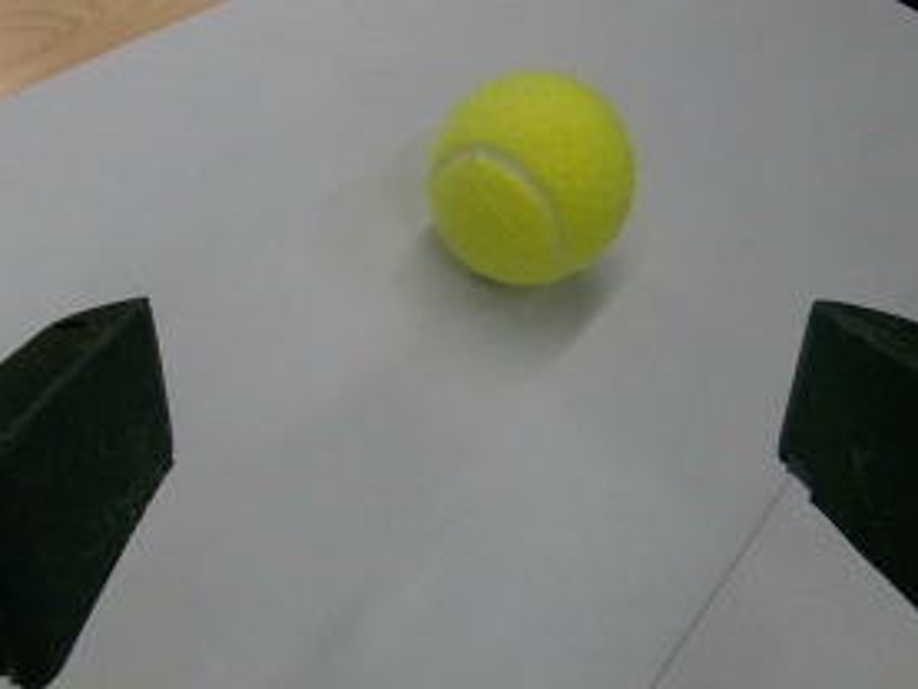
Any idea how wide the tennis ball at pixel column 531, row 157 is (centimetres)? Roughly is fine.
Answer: Around 6 centimetres across.
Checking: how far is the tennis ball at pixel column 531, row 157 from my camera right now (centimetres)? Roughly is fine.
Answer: I'd estimate 21 centimetres.
